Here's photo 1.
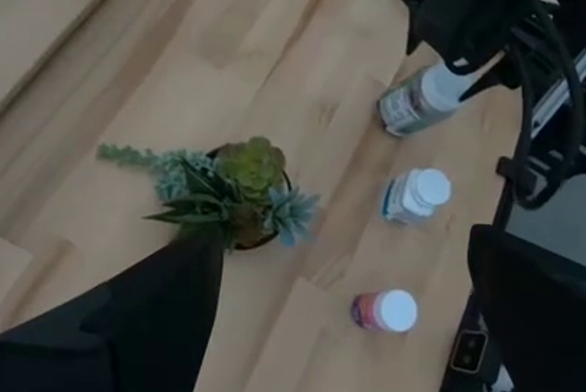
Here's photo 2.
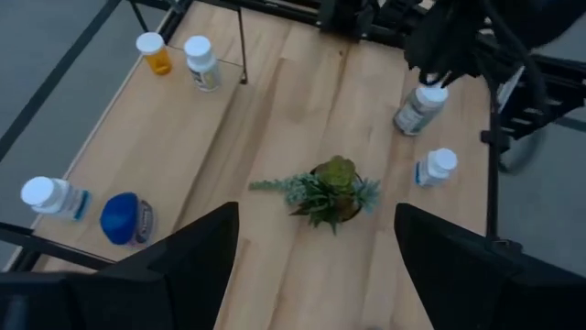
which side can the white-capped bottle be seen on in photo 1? right
